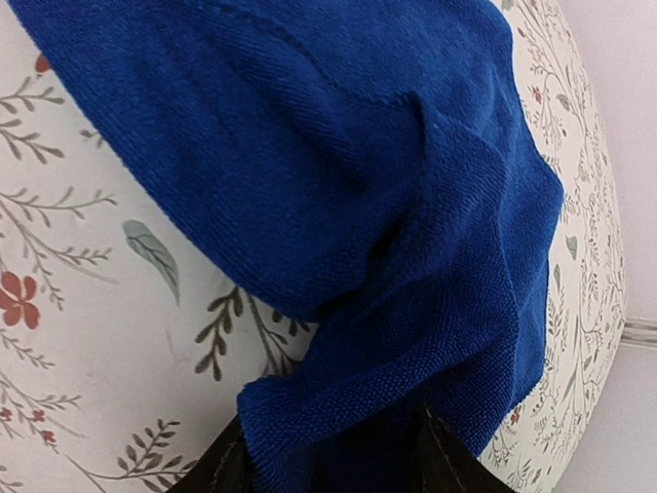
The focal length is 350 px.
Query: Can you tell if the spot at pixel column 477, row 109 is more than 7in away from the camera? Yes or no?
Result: No
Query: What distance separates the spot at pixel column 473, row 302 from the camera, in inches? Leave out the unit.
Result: 3.6
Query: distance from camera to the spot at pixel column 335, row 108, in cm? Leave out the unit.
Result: 10.0
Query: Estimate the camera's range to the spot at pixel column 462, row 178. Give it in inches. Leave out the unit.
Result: 3.5
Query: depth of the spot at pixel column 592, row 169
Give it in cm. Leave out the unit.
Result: 26.5
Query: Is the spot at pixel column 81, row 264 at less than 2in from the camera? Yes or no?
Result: No
